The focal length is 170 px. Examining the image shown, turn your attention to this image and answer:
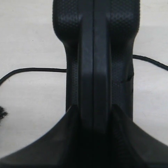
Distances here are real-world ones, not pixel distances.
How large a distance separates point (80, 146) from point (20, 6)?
34.1 centimetres

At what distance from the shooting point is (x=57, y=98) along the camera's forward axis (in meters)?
0.329

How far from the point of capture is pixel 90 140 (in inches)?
4.09

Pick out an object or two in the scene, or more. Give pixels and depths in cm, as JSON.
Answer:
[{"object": "case", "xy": [94, 52], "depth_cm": 10.5}]

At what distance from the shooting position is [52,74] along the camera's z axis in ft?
1.094

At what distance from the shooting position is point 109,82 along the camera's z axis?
4.08 inches

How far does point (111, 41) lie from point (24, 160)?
0.090 metres

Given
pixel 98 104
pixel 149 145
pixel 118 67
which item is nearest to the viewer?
pixel 149 145

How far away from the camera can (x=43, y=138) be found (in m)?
0.075

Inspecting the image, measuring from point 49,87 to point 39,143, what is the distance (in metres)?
0.267

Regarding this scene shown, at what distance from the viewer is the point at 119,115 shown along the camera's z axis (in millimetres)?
99

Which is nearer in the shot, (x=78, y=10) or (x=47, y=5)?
(x=78, y=10)

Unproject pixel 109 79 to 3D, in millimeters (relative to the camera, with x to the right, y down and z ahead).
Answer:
(16, -3, 104)

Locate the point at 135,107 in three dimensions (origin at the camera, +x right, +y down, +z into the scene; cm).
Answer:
(9.2, 4.2, 30.9)

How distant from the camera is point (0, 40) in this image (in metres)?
0.354

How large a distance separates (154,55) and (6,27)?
29.6 centimetres

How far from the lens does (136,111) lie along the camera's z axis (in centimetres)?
30.8

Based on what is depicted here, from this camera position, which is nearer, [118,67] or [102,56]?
[102,56]
